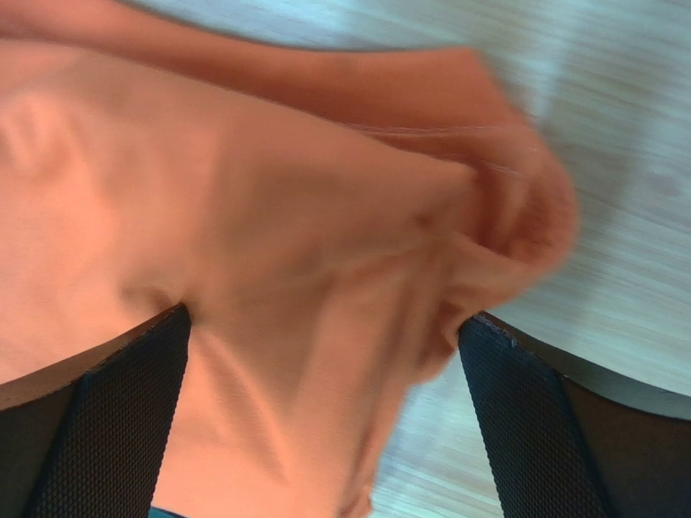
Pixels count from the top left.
[request] What is the distance between the camera and pixel <118, 26>?
[1] 3.6 centimetres
[2] 13.0 centimetres
[3] 6.8 centimetres
[reply] 2
[request] Which of the two, pixel <111, 279> or pixel <484, 400>, is further from the camera?
[1] pixel <484, 400>
[2] pixel <111, 279>
[reply] 2
[request] Where along the depth axis is pixel <388, 143>, counting from the camera?
[1] 6.2 centimetres
[2] 12.4 centimetres
[reply] 2
[request] If you stretched a string from pixel <88, 222> straight to pixel <118, 26>, how long would it be?
[1] 9.9 centimetres
[2] 3.8 centimetres
[3] 2.4 centimetres
[4] 6.2 centimetres
[reply] 4
[request] Depth of pixel <271, 202> from the viewer?
[1] 3.4 centimetres
[2] 5.4 centimetres
[3] 13.2 centimetres
[4] 8.4 centimetres
[reply] 3
